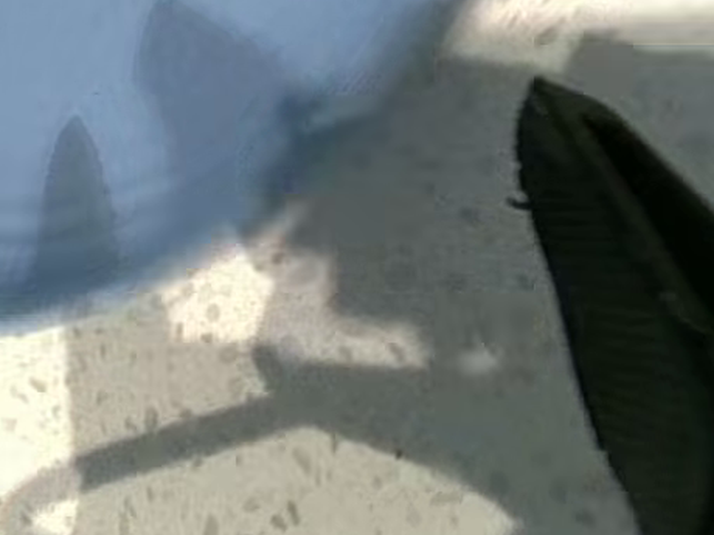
i need the depth for point x=318, y=44
About 6.2 inches.
How much distance lies between point x=318, y=44 and point x=691, y=11, point to point?
About 2.0 inches.
Less than 5 inches between the lens and point x=214, y=208? Reply YES or NO.
NO.
Check: point x=494, y=337 nearer than 3 inches to camera? Reply YES or NO.
NO.
How far does point x=691, y=11 lie from the point of view of this shot?
About 5.7 inches.
